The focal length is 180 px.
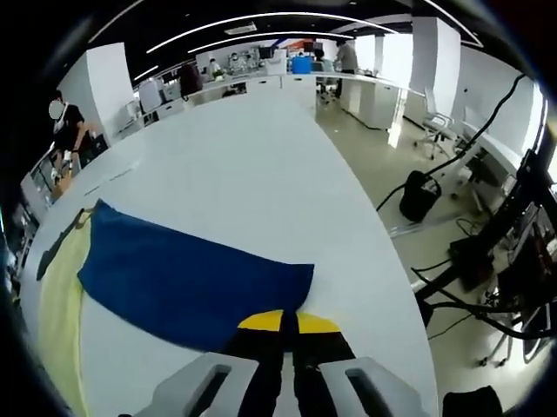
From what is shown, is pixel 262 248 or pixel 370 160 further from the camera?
pixel 370 160

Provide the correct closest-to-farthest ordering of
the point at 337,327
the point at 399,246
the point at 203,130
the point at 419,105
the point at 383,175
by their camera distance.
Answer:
1. the point at 337,327
2. the point at 203,130
3. the point at 399,246
4. the point at 383,175
5. the point at 419,105

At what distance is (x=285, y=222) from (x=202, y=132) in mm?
374

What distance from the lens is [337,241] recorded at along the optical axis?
0.154 metres

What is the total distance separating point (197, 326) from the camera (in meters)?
0.105

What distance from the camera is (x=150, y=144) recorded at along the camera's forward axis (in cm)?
41.9

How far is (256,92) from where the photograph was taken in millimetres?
721

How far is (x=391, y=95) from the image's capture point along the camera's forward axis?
1718mm

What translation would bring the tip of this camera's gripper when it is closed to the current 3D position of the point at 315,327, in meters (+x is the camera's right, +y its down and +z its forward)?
(0.005, -0.001, -0.041)

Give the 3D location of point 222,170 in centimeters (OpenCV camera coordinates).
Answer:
(-9.0, -7.8, 24.3)

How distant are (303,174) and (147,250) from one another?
19.9 centimetres

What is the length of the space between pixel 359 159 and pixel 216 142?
163.3cm

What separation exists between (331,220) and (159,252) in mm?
169

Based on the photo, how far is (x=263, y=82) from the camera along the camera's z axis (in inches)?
62.76

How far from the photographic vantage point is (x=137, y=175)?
28.9cm

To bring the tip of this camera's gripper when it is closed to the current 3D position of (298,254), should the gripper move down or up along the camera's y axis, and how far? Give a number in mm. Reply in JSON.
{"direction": "up", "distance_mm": 32}

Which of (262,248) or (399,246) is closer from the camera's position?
(262,248)

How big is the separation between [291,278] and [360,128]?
2.706 meters

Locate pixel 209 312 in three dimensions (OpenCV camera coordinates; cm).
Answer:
(-5.4, 6.2, 11.3)

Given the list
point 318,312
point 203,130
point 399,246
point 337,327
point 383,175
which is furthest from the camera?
point 383,175

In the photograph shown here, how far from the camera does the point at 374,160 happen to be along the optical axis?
1.605 m

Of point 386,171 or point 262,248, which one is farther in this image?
point 386,171

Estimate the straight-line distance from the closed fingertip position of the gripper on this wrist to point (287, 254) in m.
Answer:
0.039

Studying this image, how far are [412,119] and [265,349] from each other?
3155 millimetres

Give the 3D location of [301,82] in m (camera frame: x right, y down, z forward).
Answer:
(0.178, -1.640, 1.622)

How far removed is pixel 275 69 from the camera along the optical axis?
5.096ft

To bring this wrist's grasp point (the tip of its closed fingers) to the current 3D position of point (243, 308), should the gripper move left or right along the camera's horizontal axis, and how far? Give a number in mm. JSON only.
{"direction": "left", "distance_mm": 40}
